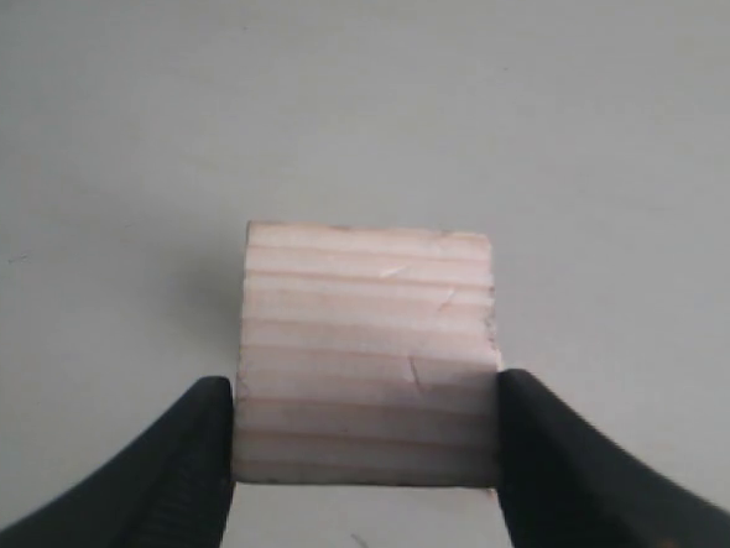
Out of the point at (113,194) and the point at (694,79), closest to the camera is the point at (694,79).
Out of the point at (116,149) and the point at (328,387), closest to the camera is the point at (328,387).
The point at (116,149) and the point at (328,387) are 19.7 inches apart.
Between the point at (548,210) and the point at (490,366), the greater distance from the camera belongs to the point at (548,210).
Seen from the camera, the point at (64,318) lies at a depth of 19.8 inches.
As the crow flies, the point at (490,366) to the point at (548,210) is 13.1 inches.
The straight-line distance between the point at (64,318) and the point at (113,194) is 4.4 inches.
